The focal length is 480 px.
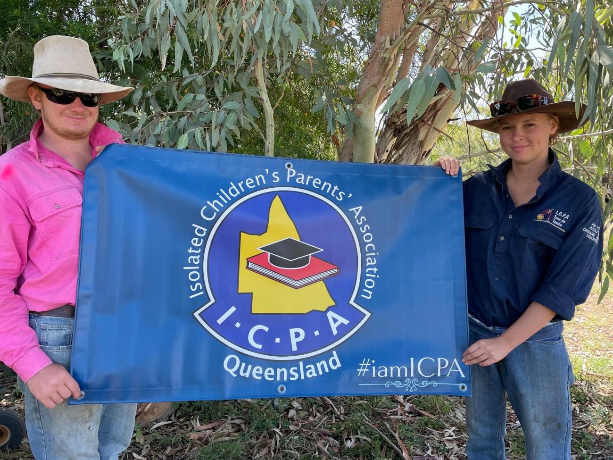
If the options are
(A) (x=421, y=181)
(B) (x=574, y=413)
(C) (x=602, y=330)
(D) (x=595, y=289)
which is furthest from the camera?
(D) (x=595, y=289)

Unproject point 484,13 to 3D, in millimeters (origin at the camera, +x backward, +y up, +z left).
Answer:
(-3090, 1386, -1140)

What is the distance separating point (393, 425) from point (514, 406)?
1.31 meters

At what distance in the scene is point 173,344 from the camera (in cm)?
175

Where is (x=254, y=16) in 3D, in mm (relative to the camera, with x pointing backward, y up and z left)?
(-2346, 1038, 253)

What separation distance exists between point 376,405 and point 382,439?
406mm

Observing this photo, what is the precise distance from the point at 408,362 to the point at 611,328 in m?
4.35

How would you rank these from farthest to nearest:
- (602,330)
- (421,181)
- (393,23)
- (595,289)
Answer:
(595,289), (602,330), (393,23), (421,181)

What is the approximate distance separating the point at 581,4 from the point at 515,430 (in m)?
2.47

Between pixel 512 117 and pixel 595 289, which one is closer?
pixel 512 117

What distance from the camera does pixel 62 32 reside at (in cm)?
334

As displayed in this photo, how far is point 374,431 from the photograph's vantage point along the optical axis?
116 inches

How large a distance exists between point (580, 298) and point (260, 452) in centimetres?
192

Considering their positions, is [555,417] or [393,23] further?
[393,23]

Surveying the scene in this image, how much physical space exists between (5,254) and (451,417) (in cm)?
284

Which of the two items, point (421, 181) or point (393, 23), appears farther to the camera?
point (393, 23)

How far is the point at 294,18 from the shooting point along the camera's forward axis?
274 centimetres

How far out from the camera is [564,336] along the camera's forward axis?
489 cm

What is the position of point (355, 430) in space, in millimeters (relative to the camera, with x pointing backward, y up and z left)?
(-2986, -1237, -302)

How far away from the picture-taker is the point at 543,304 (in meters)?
1.70

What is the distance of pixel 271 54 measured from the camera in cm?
316

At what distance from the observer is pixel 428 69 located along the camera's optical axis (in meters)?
1.75

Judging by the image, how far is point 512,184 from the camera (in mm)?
1941
